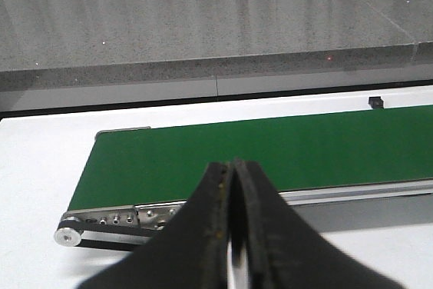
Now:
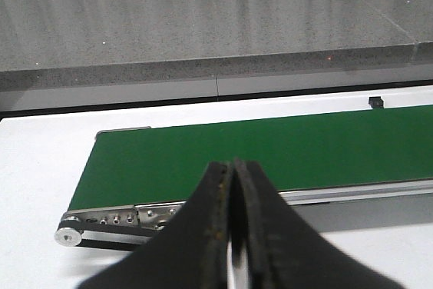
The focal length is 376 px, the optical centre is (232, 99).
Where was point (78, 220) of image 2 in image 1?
[78, 220]
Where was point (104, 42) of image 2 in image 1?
[103, 42]
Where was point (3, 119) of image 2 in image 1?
[3, 119]
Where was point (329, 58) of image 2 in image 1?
[329, 58]
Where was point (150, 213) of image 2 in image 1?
[149, 213]
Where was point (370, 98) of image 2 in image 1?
[370, 98]
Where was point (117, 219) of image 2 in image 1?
[116, 219]
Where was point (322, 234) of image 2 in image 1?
[322, 234]
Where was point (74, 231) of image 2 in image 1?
[73, 231]
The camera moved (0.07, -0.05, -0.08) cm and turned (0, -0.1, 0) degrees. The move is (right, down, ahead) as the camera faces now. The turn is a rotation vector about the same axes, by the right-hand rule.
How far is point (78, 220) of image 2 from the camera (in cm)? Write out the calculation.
Same point in image 1: (78, 220)
Lens distortion: small
Without the rotation = (78, 220) rotated by (0, 0.1, 0) degrees = (79, 220)
Disparity in x = 79 − 78 = 1 px, too small to triangulate
Estimated depth ≈ 40.5 cm
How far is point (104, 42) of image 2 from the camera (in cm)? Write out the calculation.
Same point in image 1: (103, 42)
Lens distortion: small
Without the rotation = (103, 42) rotated by (0, 0.1, 0) degrees = (104, 42)
Disparity in x = 104 − 104 = 0 px, too small to triangulate
Estimated depth ≈ 78.6 cm
